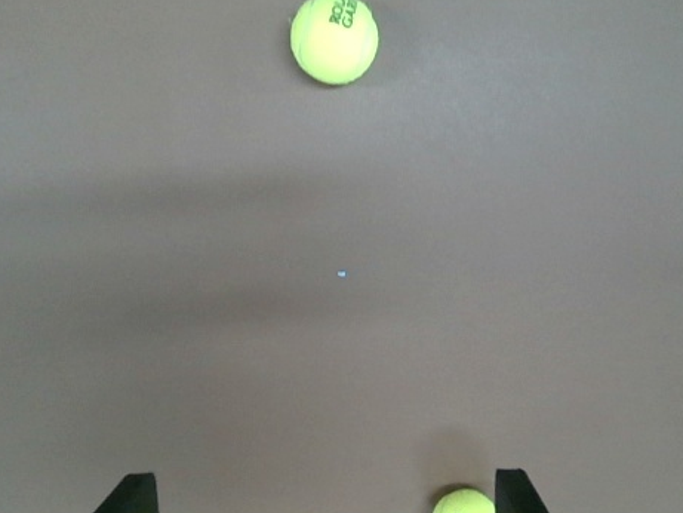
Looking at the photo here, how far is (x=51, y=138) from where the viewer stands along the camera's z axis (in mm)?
501

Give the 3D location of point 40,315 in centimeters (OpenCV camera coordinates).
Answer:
(-27.6, 5.4, 53.4)

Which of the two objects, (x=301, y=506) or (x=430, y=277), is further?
(x=301, y=506)

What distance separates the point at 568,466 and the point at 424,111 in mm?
381

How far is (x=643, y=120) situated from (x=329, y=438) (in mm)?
414

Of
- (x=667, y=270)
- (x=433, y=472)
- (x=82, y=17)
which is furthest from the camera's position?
(x=433, y=472)

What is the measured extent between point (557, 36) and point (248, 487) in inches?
20.08

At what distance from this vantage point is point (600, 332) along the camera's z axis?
53.9 centimetres

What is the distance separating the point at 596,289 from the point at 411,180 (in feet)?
0.67

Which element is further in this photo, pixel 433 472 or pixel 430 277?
pixel 433 472

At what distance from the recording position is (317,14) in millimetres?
426

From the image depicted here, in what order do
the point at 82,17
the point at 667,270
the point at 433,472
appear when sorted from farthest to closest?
the point at 433,472 > the point at 667,270 > the point at 82,17

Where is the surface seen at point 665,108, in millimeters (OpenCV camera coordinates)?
(288, -131, 496)

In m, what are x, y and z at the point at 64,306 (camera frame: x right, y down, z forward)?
(-0.253, 0.046, 0.532)

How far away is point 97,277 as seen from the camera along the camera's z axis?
527mm

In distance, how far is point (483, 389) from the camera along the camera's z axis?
55.0 centimetres

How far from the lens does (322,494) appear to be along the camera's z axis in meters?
0.57

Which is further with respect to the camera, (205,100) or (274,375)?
(274,375)

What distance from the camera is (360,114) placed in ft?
1.63

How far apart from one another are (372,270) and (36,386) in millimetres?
337

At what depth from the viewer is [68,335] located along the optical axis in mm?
538

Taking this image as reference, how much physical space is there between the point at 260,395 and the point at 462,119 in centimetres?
31.7

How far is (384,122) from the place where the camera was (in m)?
0.50
